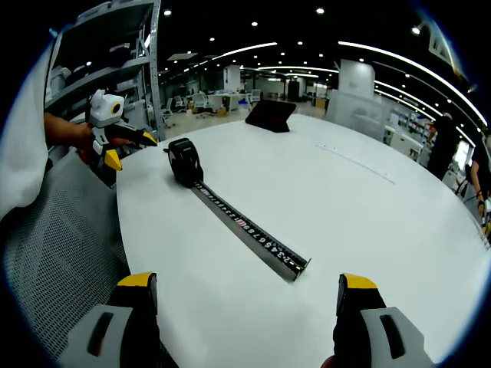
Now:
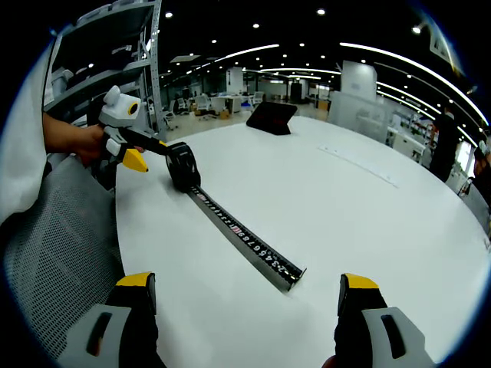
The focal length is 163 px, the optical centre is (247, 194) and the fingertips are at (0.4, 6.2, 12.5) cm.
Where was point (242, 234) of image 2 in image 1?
[247, 227]
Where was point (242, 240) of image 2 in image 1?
[248, 232]
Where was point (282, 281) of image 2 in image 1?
[288, 271]
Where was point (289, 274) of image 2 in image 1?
[295, 264]
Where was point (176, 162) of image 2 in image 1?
[179, 158]
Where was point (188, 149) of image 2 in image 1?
[191, 144]
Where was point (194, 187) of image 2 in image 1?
[197, 182]
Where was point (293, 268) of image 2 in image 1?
[298, 259]
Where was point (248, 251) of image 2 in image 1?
[254, 243]
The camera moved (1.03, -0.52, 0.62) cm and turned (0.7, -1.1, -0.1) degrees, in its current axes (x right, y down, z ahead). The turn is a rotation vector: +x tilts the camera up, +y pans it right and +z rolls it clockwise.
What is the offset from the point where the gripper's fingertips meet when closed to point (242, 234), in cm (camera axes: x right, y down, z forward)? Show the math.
Match in image 1: (247, 227)
Lens distortion: small
Corrected for the turn = (247, 227) rotated by (-0.7, 1.1, 0.1) degrees = (250, 229)
Shift in x = 250 - 242 = 8 px, too small to triangulate
Depth ≈ 20.7 cm
Right of the camera = (x - centre x) * depth / focal length = (242 - 247) * 20.7 / 163 = -0.6 cm
Down from the camera = (y - centre y) * depth / focal length = (234 - 194) * 20.7 / 163 = 5.1 cm
Offset = (right, down, depth) - fingertips = (-0.6, 5.1, 20.7) - (0.4, 6.2, 12.5) = (-1.0, -1.1, 8.2) cm
Is that point where the fingertips would close? no
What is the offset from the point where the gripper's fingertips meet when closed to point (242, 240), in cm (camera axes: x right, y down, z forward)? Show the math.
Match in image 1: (248, 232)
Lens distortion: small
Corrected for the turn = (248, 232) rotated by (-0.7, 1.1, 0.1) degrees = (251, 234)
Shift in x = 251 - 242 = 9 px, too small to triangulate
Depth ≈ 19.7 cm
Right of the camera = (x - centre x) * depth / focal length = (242 - 247) * 19.7 / 163 = -0.6 cm
Down from the camera = (y - centre y) * depth / focal length = (240 - 194) * 19.7 / 163 = 5.6 cm
Offset = (right, down, depth) - fingertips = (-0.6, 5.6, 19.7) - (0.4, 6.2, 12.5) = (-1.0, -0.6, 7.2) cm
Is that point where the fingertips would close? no
